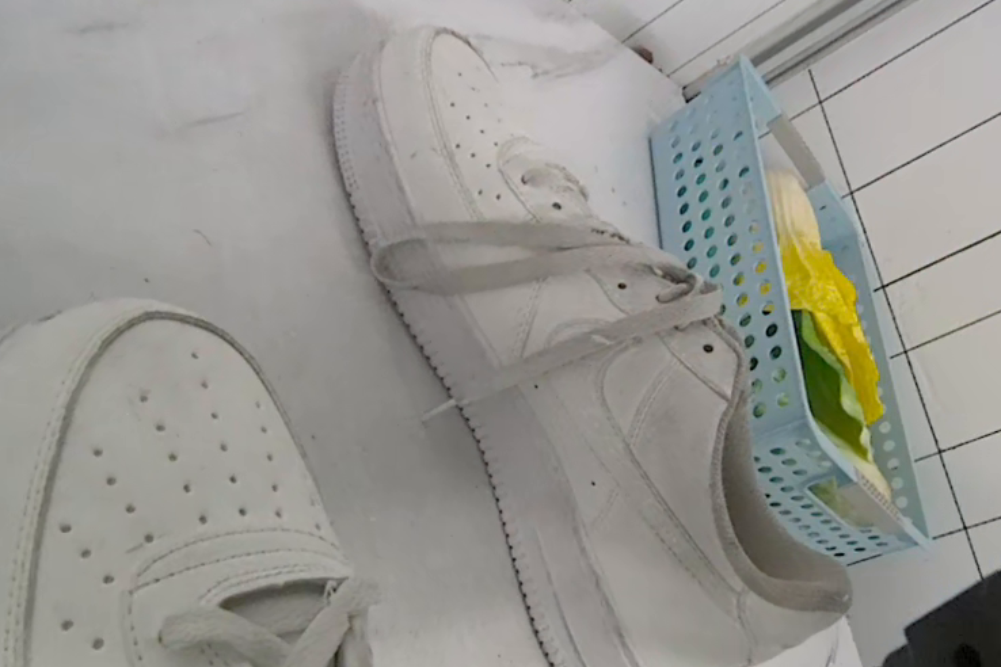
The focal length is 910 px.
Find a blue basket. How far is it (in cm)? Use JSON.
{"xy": [716, 212], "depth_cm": 56.5}
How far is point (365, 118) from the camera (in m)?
0.346
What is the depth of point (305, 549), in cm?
20.6
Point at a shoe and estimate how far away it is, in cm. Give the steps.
Position in the image: (581, 347)
Opposite edges: (449, 406), (713, 288)
Size in the image = √((713 − 449)² + (406 − 288)²) = 289 px
Actual size ≈ 10.9 cm
Depth = focal length × actual size ÷ size in the image = 910 × 10.9 ÷ 289 = 34.3 cm
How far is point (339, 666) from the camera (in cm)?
19.3
